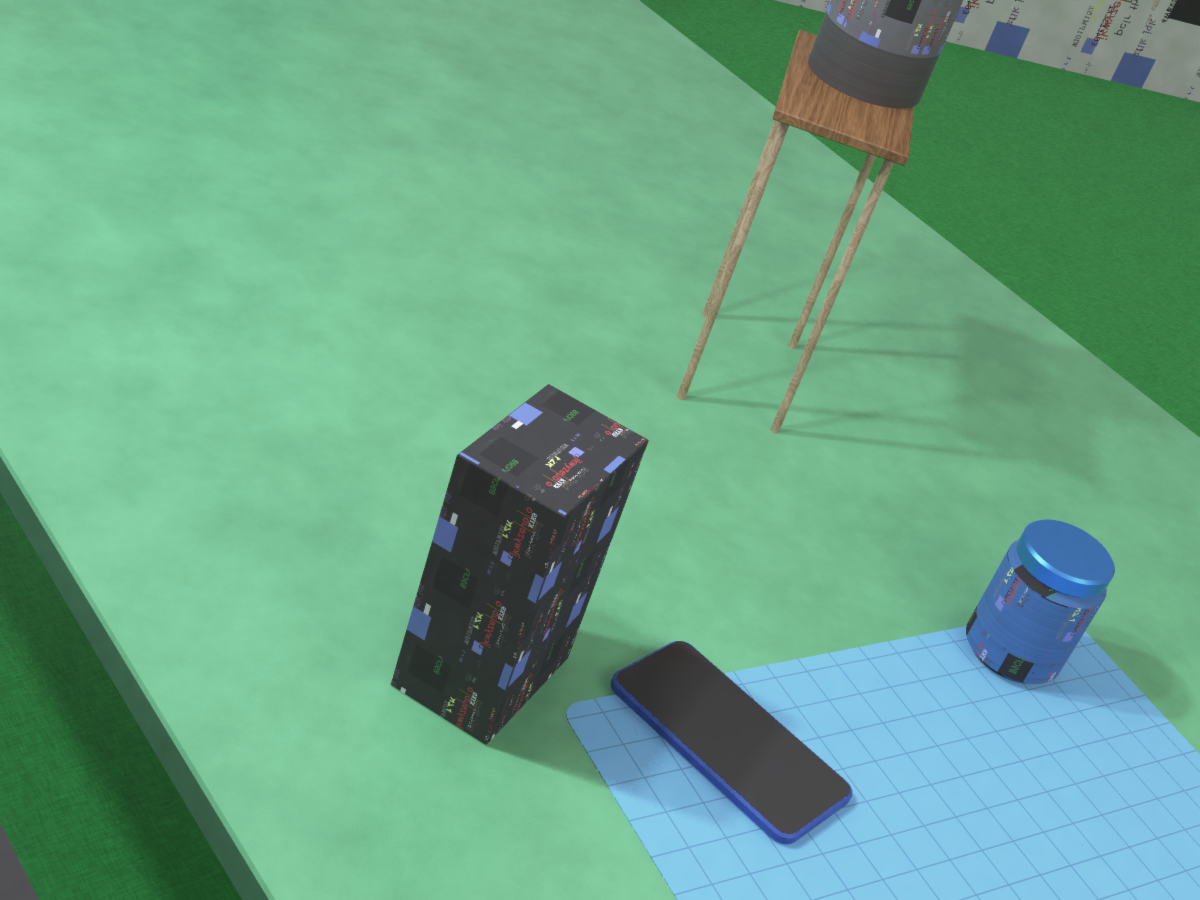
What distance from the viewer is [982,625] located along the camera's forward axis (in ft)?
3.653

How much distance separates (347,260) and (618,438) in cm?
47.4

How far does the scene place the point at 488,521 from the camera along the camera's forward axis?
86.5 cm

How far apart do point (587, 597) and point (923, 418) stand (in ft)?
1.596

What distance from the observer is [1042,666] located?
1101 millimetres

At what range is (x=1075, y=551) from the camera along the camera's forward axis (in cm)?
108.6

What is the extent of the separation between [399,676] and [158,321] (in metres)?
0.373

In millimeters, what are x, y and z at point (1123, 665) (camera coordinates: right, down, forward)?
(370, 152, 1168)

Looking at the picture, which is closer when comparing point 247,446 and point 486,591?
point 486,591

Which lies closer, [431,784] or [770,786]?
[431,784]

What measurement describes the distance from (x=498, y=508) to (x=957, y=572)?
46.8 centimetres

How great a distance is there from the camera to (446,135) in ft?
5.013

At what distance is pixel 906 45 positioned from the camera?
45.61 inches

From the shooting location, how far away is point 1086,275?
3190mm

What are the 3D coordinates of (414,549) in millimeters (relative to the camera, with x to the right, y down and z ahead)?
(-118, 63, 1054)

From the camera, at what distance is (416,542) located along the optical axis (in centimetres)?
106.0

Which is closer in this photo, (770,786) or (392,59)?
(770,786)
